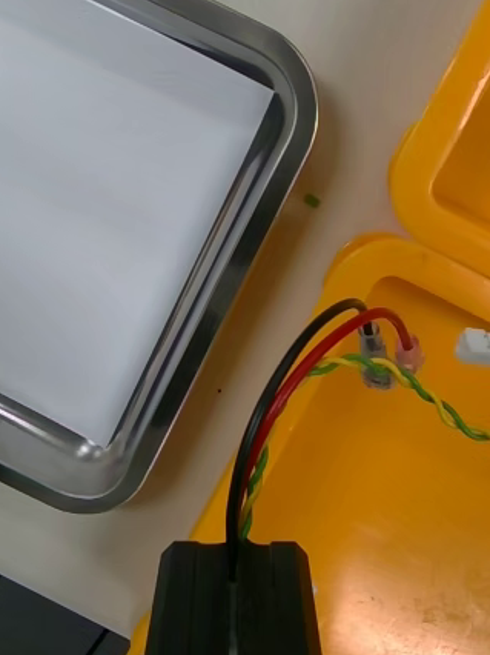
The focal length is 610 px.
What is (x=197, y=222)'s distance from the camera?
298 millimetres

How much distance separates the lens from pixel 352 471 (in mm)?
332

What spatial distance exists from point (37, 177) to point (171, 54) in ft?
0.300

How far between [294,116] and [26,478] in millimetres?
224

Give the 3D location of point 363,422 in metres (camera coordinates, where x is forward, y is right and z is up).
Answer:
(0.323, 0.061, -0.048)

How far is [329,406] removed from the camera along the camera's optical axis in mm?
322

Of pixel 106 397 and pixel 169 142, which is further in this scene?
pixel 106 397

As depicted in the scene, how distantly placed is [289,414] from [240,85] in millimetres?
150

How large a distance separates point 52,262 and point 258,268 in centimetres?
10.7

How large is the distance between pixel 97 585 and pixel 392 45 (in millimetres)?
339

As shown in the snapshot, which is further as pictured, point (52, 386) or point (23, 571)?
point (23, 571)

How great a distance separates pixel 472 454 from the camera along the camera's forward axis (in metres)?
0.322

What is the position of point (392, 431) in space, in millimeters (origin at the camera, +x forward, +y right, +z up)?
(322, 76, -53)

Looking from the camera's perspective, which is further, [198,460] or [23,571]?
[23,571]

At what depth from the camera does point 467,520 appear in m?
0.333

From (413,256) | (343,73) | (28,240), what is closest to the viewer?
(413,256)

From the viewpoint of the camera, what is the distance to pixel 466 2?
10.25 inches

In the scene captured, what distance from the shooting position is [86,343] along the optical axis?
1.061ft

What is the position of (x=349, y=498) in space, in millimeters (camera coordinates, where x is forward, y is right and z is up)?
(336, 56, -91)

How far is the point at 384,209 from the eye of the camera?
291 mm

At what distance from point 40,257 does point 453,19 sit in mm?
232

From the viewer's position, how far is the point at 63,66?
28.1 cm

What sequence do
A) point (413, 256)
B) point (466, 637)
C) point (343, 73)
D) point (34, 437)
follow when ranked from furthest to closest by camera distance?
point (466, 637)
point (34, 437)
point (343, 73)
point (413, 256)
